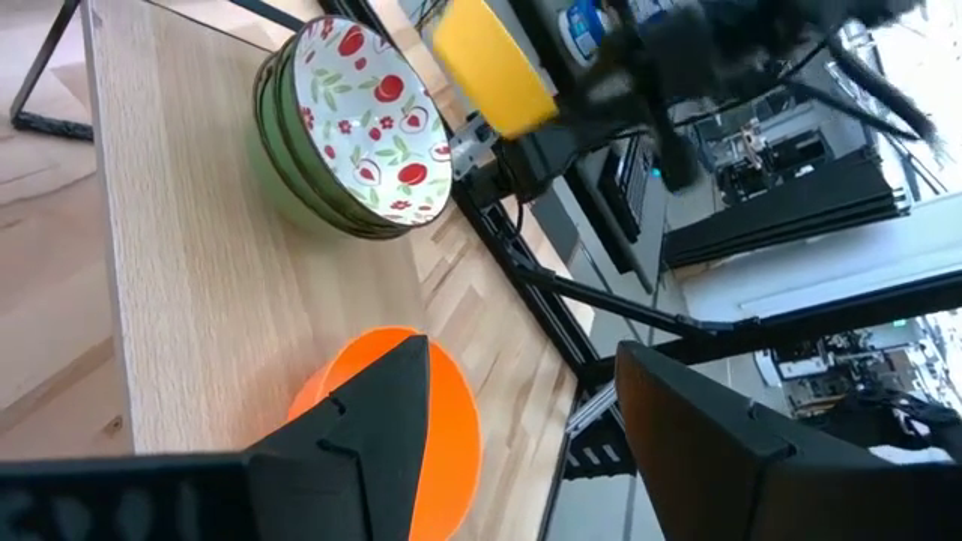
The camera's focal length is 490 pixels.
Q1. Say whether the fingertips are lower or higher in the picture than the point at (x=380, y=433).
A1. In the picture, the fingertips appear higher than the point at (x=380, y=433).

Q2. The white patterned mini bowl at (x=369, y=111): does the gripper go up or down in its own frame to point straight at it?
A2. For pointing at the white patterned mini bowl at (x=369, y=111), the required vertical shift in the gripper's own frame is up.

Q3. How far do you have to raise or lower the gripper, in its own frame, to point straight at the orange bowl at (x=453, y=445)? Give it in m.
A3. For the arm to point straight at the orange bowl at (x=453, y=445), its up/down shift in the gripper's own frame is 0.15 meters down.

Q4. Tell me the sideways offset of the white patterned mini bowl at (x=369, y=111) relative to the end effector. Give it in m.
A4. Relative to the jaws, the side-to-side position of the white patterned mini bowl at (x=369, y=111) is 0.08 meters to the left.

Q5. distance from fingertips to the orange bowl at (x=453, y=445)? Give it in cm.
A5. The distance from the fingertips to the orange bowl at (x=453, y=445) is 22 centimeters.

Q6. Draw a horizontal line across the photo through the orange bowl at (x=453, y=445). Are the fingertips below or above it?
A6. The fingertips appear above the orange bowl at (x=453, y=445) in the photo.

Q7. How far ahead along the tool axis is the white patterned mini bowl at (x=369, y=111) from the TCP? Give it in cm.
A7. To be level with the white patterned mini bowl at (x=369, y=111), the gripper must still advance 23 centimeters.

